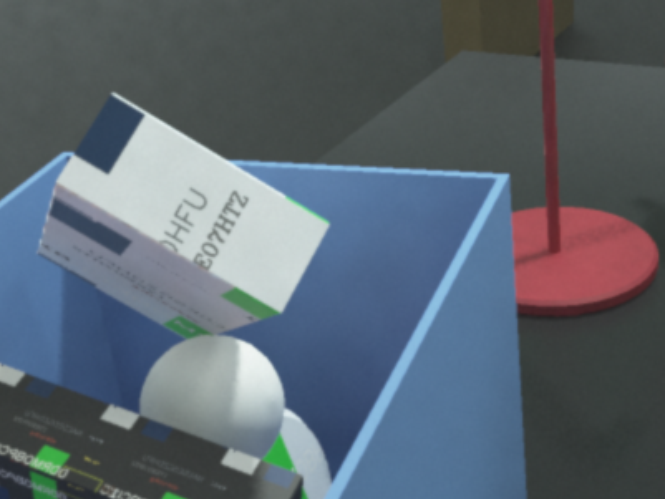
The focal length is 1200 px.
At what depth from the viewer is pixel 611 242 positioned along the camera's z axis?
3.107 feet

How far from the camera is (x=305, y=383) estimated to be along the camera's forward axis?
70.4 centimetres

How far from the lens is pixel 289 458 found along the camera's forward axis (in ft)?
2.009

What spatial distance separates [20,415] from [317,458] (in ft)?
0.676

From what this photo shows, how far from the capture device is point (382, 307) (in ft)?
2.161

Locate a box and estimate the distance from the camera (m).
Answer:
(174, 227), 0.423 m

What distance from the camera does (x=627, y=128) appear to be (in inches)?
46.14

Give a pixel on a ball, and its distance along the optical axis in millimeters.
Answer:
[218,393], 533 millimeters

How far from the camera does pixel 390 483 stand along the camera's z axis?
448mm

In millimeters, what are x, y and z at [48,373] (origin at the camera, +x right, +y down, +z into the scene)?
(-161, 70, 686)

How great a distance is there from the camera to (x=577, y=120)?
1204 millimetres

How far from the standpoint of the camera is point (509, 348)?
626 mm

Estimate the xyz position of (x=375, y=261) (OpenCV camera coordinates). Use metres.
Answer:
(0.023, 0.006, 0.645)

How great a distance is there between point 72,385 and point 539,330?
345mm

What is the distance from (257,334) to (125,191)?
28.9 cm
